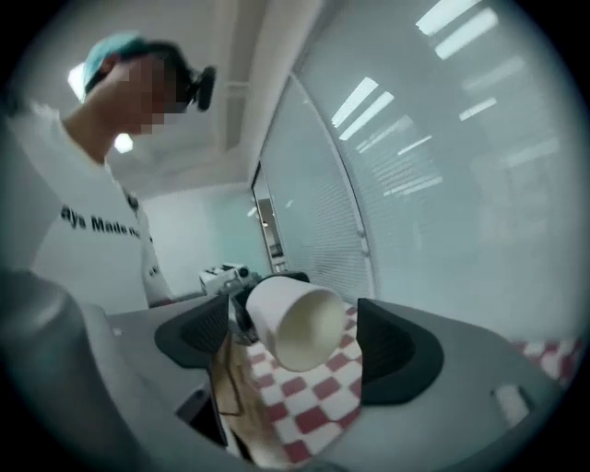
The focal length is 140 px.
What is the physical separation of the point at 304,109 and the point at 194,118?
2.22 meters

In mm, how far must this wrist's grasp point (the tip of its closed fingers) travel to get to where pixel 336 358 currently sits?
542

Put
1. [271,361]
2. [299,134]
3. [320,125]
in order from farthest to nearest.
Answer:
1. [299,134]
2. [320,125]
3. [271,361]

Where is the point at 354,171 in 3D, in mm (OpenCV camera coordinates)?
(295, -289, 597)

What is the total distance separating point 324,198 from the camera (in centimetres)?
82.7

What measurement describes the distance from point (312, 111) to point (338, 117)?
0.759 feet

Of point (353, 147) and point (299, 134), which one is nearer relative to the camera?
point (353, 147)

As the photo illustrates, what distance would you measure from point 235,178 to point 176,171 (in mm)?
1195

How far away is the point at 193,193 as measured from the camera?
2.15m

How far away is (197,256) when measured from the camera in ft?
6.71

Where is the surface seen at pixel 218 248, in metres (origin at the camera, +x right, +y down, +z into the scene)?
(-1.227, 0.259, 2.191)

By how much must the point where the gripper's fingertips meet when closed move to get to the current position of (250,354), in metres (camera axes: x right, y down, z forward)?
(-0.189, 0.520, 0.416)

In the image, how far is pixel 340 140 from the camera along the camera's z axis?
0.61m

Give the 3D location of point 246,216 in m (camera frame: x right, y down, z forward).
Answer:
(-0.814, -0.304, 2.432)

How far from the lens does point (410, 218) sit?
1.404ft

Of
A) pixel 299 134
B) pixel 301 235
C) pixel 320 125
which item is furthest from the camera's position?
pixel 301 235

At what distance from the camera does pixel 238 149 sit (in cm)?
260.1

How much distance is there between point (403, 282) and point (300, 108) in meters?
1.17

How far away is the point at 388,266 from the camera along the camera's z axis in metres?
0.54

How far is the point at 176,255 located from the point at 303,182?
7.641ft

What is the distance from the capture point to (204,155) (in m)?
2.34

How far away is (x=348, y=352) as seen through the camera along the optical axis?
0.42m

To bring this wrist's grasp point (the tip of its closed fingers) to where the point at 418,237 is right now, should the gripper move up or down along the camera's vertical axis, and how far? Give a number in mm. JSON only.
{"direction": "up", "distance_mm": 37}

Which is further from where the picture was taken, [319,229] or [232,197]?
[232,197]

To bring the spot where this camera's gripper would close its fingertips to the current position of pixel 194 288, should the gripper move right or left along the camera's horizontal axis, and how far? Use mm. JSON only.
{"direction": "left", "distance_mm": 1590}

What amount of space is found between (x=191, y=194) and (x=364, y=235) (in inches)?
107.11
